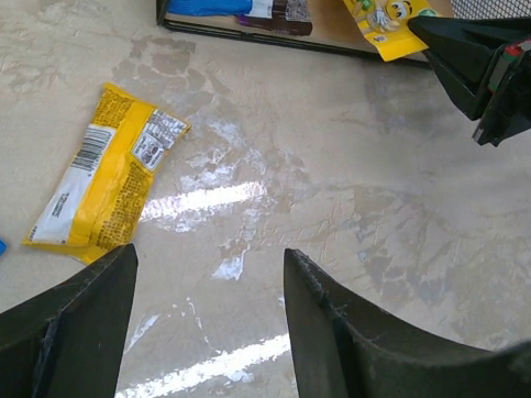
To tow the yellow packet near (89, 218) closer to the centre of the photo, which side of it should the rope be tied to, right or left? Right
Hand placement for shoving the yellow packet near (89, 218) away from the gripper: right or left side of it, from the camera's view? Right
